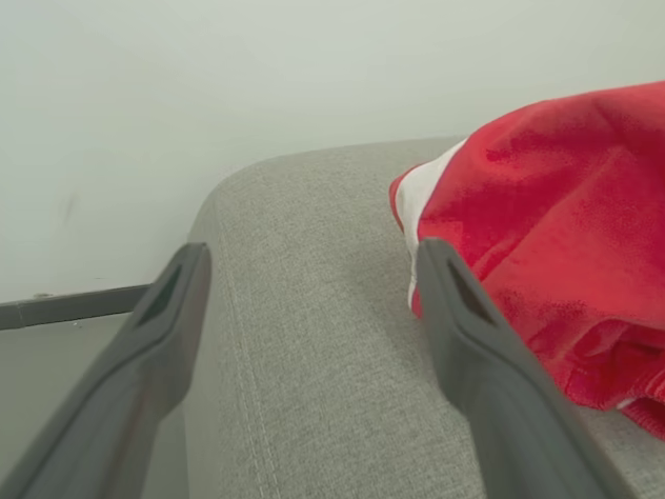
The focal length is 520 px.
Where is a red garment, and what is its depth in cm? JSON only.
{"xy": [628, 216], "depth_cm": 17.9}
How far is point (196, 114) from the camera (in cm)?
71.8
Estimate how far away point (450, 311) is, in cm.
9.4
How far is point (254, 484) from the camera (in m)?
0.251
